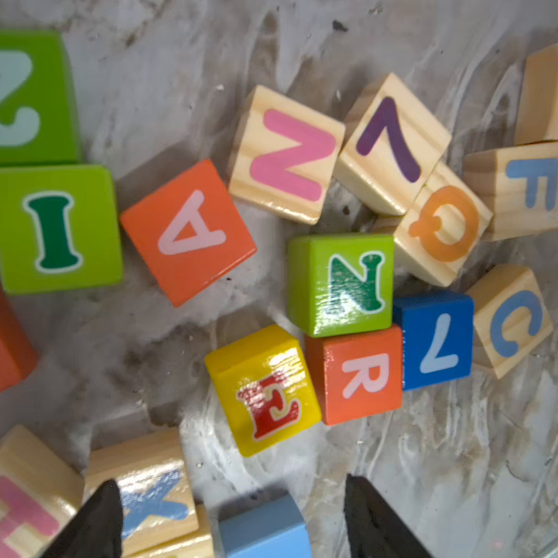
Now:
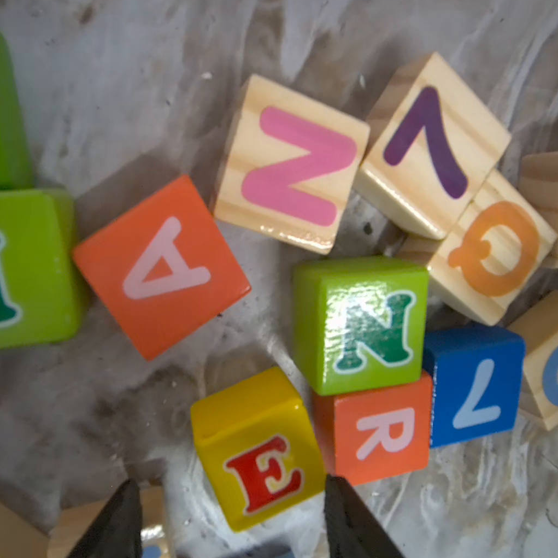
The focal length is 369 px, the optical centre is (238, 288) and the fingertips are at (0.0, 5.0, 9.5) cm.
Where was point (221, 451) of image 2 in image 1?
[233, 383]
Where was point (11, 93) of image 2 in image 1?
[73, 95]
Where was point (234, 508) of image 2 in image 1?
[244, 434]
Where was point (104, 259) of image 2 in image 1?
[144, 223]
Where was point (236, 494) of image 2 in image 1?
[246, 421]
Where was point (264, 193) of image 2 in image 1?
[267, 174]
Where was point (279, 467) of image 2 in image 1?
[281, 398]
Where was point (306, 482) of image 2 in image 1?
[303, 413]
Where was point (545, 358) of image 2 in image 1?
[491, 315]
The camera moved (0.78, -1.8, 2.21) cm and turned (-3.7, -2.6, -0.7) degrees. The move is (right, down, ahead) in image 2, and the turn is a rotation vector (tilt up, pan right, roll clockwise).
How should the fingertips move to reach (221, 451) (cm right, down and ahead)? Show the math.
In image 1: (233, 383)
Lens distortion: small
Corrected for the turn = (233, 383) rotated by (3.7, 2.6, 0.7) degrees = (249, 358)
Disparity in y = 358 - 451 = -93 px
Pixels from centre = 358 - 288 = 70 px
Depth = (focal length * move down - pixels from centre * move ahead) / disparity = (369 * (-1.8) - 70 * 2.21) / (-93) = (-664.2 - 154.7) / (-93) = -818.9 / (-93) = 8.8 cm
Right of the camera ~ -0.4 cm
Down from the camera ~ 3.6 cm
From the fingertips = (right, down, depth) - fingertips = (-0.4, 3.6, 8.8) - (0.0, 5.0, 9.5) = (-0.4, -1.4, -0.7) cm
If I closed now, would that point be between the fingertips? maybe
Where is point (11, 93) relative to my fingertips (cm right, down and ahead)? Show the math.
In image 1: (73, 95)
Lens distortion: small
Corrected for the turn = (73, 95) rotated by (3.7, 2.6, 0.7) degrees = (90, 66)
Disparity in x = 90 - 11 = 79 px
Pixels from centre = 90 - 238 = -148 px
Depth = (focal length * move right - pixels from centre * move ahead) / disparity = (369 * 0.78 - (-148) * 2.21) / 79 = (287.82 - (-327.08)) / 79 = 614.9 / 79 = 7.8 cm
Right of the camera ~ -4.8 cm
Down from the camera ~ -3.9 cm
From the fingertips = (right, down, depth) - fingertips = (-4.8, -3.9, 7.8) - (0.0, 5.0, 9.5) = (-4.8, -8.9, -1.7) cm
If I closed now, would that point be between the fingertips? no
